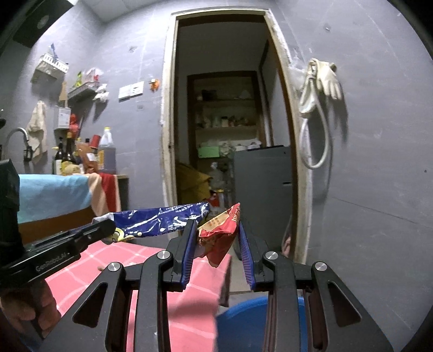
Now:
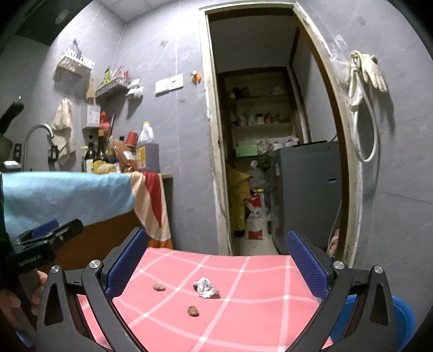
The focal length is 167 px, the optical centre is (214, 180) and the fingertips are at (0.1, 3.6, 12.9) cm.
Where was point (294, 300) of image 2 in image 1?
[195, 289]
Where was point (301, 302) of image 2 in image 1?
[200, 292]
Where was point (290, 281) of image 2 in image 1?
[198, 271]
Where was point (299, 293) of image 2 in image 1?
[203, 283]
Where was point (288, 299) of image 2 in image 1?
[190, 286]
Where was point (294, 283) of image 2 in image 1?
[203, 273]
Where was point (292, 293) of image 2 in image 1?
[195, 283]
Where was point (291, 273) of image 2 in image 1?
[205, 264]
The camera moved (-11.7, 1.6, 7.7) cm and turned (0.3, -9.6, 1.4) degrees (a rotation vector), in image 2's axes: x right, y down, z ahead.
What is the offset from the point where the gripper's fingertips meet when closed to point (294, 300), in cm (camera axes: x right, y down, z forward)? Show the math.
Match in image 1: (195, 289)
Lens distortion: too large to triangulate
Depth by eye ≈ 19.0 cm
Right of the camera ≈ 12.7 cm
Down from the camera ≈ 19.1 cm
From the fingertips = (right, down, depth) - fingertips = (12.7, 19.1, 19.0) - (0.1, 3.6, 12.9) = (12.6, 15.5, 6.1) cm
Is that point where the fingertips would close? no
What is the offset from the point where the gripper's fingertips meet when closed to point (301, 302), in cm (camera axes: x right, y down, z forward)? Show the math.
Match in image 1: (200, 292)
Lens distortion: too large to triangulate
Depth by eye ≈ 18.3 cm
Right of the camera ≈ 13.7 cm
Down from the camera ≈ 19.3 cm
From the fingertips = (right, down, depth) - fingertips = (13.7, 19.3, 18.3) - (0.1, 3.6, 12.9) = (13.6, 15.7, 5.4) cm
Is that point where the fingertips would close? no
